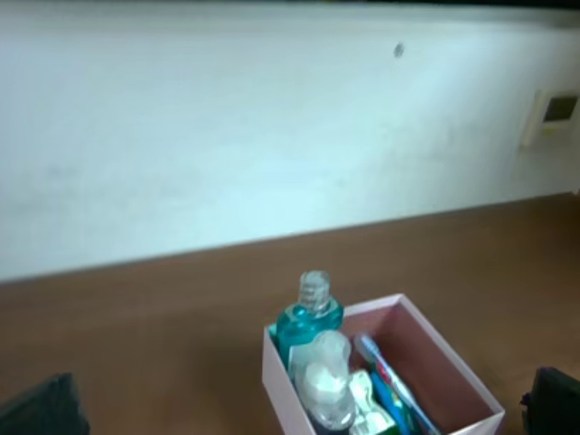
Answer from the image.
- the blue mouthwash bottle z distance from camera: 19.4 in.
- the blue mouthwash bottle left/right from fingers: 0.1 in right.
